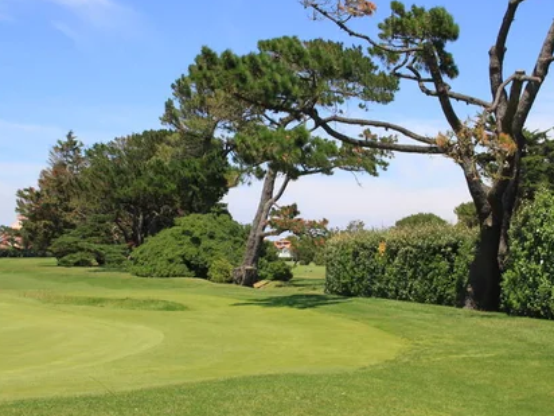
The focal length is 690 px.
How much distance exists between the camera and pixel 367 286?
25371 millimetres

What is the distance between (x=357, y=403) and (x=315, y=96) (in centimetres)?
1363

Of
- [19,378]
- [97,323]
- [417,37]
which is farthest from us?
[417,37]

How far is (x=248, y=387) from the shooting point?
7.89 m

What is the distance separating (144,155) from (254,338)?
37.0m

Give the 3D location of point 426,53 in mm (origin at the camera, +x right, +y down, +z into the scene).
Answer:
(4027, -4154, 18568)

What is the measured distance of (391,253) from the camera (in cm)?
2349

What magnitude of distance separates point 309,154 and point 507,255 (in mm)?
6087

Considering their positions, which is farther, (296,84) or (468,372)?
(296,84)

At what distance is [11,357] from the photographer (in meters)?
10.3

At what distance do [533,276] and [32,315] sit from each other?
38.0 ft

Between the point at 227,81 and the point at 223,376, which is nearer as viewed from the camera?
the point at 223,376

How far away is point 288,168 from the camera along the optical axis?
20.7 meters

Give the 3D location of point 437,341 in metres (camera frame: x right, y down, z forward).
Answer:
(2.98, 2.46, 12.80)

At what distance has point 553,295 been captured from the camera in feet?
50.9

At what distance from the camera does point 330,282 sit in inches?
1137

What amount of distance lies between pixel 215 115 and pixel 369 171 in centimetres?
1199

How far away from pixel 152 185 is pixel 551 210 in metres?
28.2

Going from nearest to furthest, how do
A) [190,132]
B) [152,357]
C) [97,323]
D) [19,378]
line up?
[19,378] → [152,357] → [97,323] → [190,132]

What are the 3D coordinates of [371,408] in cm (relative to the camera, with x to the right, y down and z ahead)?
(99, 210, 726)

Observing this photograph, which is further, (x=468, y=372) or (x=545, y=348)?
(x=545, y=348)

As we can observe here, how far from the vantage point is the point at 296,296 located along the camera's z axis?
23.4m

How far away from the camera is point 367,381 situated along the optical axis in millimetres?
8568
